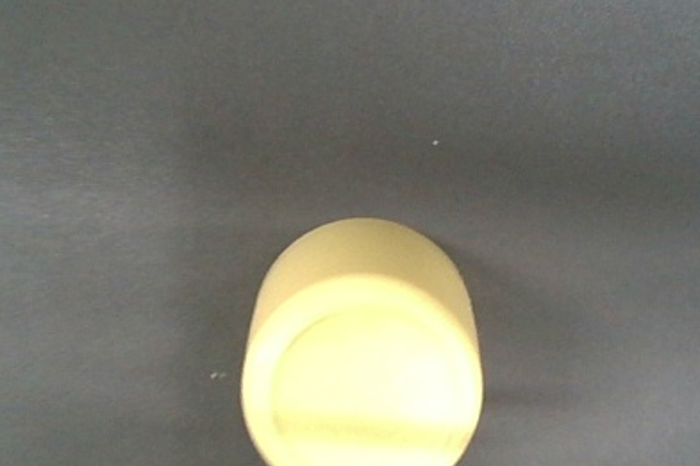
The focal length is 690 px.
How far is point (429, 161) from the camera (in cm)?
24.0
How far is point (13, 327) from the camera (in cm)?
24.7
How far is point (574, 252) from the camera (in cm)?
24.4
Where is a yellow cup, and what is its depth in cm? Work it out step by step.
Location: (363, 381)
Edge pixels: (245, 362), (479, 362)
Apparent size = 479 - 245 = 234 px
True size ~ 5.5 cm
Depth = focal length * true size / apparent size = 690 * 5.5 / 234 = 16.2 cm
